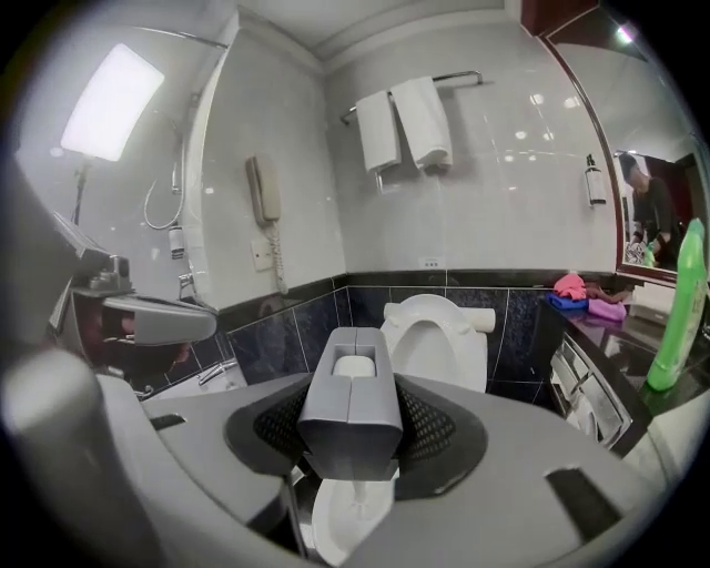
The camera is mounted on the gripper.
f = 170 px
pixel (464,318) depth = 38.4 cm
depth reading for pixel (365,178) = 65.0 cm
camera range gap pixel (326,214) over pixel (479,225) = 22.2 cm
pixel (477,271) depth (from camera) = 51.4 cm
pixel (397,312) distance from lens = 48.6 cm
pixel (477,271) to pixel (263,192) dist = 72.8 cm
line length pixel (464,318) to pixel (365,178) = 65.9 cm
